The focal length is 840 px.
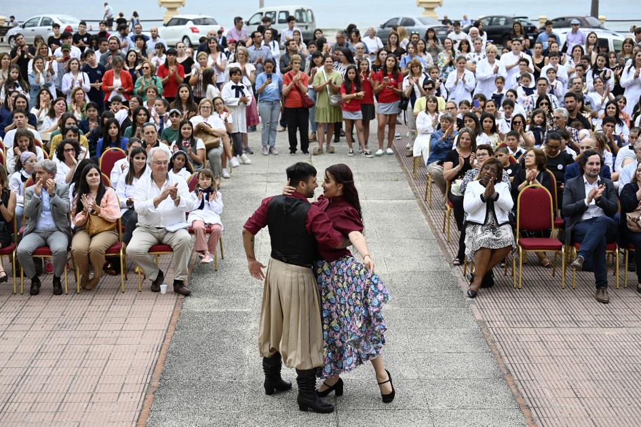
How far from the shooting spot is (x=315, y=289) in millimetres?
6230

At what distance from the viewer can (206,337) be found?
7.77 m

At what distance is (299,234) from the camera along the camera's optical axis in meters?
6.13

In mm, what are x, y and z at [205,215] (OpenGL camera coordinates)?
(-1320, -27, -9609)

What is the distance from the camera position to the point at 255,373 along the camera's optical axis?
7.07 metres

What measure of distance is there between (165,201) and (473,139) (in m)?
3.94

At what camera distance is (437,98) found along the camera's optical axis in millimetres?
13391

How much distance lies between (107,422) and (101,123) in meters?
6.21

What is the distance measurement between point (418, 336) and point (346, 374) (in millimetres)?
1034

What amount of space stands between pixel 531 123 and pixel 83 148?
621cm

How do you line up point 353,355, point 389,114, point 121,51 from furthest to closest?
1. point 121,51
2. point 389,114
3. point 353,355

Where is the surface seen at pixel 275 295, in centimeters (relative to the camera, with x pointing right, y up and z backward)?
(-33, -61, -626)

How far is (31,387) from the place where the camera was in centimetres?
684

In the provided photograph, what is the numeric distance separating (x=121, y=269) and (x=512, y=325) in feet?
13.1

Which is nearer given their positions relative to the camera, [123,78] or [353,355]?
[353,355]

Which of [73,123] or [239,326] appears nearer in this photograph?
[239,326]

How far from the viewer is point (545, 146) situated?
10812mm

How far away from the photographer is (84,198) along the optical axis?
348 inches

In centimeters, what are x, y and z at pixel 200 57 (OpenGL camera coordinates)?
(-228, 296, -1591)

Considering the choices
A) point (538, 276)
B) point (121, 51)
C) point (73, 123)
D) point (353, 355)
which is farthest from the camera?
point (121, 51)

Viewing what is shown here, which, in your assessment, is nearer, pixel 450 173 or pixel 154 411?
pixel 154 411

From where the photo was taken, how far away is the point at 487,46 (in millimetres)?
16797

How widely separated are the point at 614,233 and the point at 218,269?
438 cm
